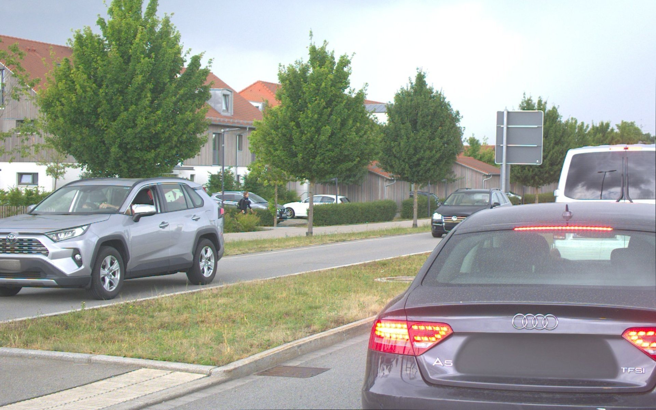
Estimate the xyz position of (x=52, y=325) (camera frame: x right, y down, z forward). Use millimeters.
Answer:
(-2793, 1259, 11939)

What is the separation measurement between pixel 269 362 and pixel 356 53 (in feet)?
108

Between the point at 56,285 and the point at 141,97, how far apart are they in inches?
578

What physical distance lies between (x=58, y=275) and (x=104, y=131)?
1510 cm

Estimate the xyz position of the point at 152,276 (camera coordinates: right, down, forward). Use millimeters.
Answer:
(-2447, 1063, 16563)

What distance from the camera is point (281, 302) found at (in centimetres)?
1417

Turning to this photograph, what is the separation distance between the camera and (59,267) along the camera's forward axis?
14965mm

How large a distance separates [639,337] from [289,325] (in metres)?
7.54

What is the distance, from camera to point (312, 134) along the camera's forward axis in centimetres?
4044

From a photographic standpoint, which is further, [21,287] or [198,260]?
[198,260]

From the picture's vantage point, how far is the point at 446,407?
5.02 metres

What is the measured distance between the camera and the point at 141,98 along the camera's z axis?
29.2 meters

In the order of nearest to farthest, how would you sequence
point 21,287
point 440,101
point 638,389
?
point 638,389
point 21,287
point 440,101

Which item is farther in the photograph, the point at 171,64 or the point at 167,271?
the point at 171,64

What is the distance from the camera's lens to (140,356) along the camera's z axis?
9734mm

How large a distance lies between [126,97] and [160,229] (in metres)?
13.4

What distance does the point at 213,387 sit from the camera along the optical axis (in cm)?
881

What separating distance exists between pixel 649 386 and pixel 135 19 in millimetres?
27242

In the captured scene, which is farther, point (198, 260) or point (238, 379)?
point (198, 260)

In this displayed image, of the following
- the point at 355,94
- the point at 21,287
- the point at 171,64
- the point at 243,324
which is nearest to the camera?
the point at 243,324

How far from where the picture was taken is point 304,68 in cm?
4154

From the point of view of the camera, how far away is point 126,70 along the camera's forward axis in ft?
96.1

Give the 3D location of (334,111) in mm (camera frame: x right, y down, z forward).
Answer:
(293, -3080, 40852)
